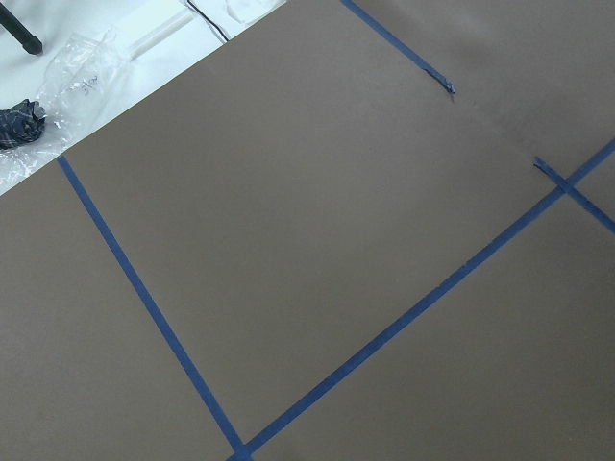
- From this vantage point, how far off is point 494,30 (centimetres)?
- Its depth is about 52.8 centimetres.
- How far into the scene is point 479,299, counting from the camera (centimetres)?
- Looks like 42.2 centimetres.
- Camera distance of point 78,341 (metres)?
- Close to 0.451 metres.
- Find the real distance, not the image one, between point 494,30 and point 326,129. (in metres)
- Roughly 0.236 metres.
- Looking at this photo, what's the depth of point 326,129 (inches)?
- The depth is 19.9 inches.
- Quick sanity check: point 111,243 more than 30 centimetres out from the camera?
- yes
